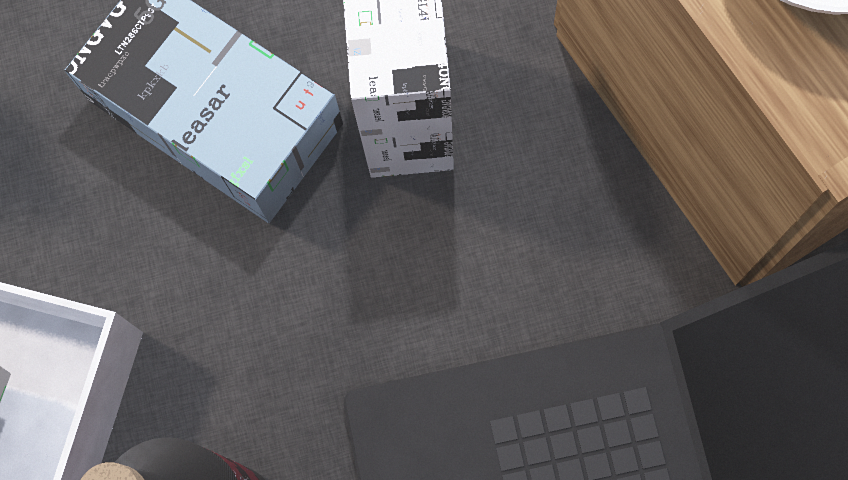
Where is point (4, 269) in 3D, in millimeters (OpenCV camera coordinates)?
(-308, 22, 944)

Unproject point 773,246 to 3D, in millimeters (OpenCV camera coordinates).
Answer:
(222, 4, 816)

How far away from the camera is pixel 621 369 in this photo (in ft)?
2.948

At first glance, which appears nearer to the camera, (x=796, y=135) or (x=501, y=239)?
(x=796, y=135)

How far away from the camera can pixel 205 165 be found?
0.892 meters

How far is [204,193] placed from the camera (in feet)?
3.129

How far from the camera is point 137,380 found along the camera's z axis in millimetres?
921

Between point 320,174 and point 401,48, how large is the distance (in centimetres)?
18.1

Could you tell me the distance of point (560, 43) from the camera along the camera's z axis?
973 millimetres

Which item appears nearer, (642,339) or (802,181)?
(802,181)

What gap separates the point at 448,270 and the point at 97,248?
0.850 ft

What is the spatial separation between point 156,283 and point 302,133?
15.9 cm

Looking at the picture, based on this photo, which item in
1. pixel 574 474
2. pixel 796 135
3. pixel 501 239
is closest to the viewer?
pixel 796 135

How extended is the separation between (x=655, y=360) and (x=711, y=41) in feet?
0.875

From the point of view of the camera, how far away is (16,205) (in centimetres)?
95.6

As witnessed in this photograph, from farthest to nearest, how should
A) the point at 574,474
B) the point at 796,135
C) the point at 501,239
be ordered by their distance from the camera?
1. the point at 501,239
2. the point at 574,474
3. the point at 796,135

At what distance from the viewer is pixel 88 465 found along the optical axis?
880mm

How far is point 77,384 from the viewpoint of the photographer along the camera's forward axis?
0.918 m

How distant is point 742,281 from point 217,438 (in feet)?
1.276

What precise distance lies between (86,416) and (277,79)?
0.265 metres

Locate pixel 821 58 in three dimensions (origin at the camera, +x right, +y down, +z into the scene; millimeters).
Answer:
(221, -101, 713)

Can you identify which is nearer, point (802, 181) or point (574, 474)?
point (802, 181)

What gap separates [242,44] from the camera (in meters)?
0.913
